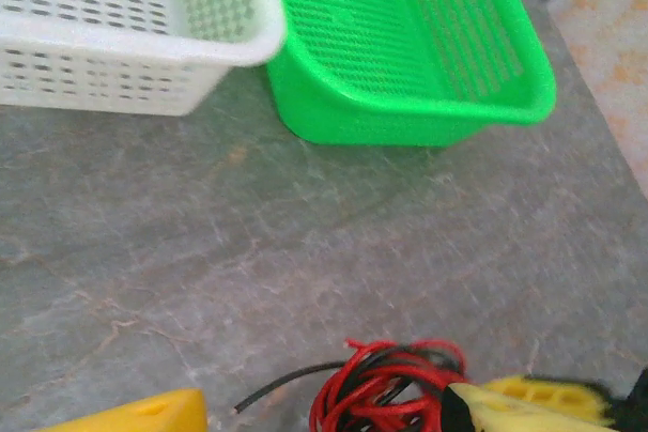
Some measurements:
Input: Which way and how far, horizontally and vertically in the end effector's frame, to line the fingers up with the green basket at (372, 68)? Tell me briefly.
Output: It's 49 mm right and 54 mm up.
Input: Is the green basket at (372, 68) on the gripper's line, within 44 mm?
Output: no
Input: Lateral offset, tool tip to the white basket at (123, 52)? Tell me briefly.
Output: Roughly 95 mm left for the white basket at (123, 52).
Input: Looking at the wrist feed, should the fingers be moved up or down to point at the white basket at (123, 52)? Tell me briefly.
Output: The gripper should go up.
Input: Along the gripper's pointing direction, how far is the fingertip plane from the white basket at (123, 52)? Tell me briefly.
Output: About 147 mm.
